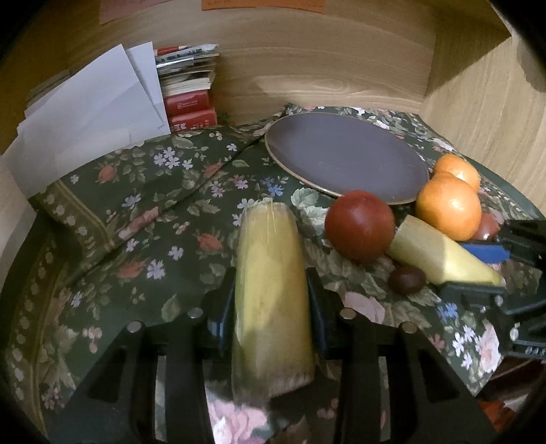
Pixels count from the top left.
Question: Please tell me whether the spot at pixel (425, 244) or the floral cloth @ (137, 212) is farther from the camera.
Answer: floral cloth @ (137, 212)

Question: Report the depth value at the spot at pixel (113, 172). Report lengths in centimetres. Digits only.
Answer: 16.7

Question: Let me know whether the spot at pixel (221, 52) is farther from the camera than 40 centimeters. (yes/no)
Answer: No.

Question: Depth estimate for the spot at pixel (382, 250), please. Report lengths in centimetres. Digits only.
Answer: 12.1

Question: Depth of the spot at pixel (292, 235) from the viewer (centimetres)? Digits only.
Answer: 11.3

Question: Judging from the image, how far is the spot at pixel (382, 250) from the floral cloth @ (137, 212) (centimetres)? Digits only.
Answer: 20.0

Question: How far is the spot at pixel (396, 242) from where the picture was taken (centimetres)? Digits only.
Answer: 12.2

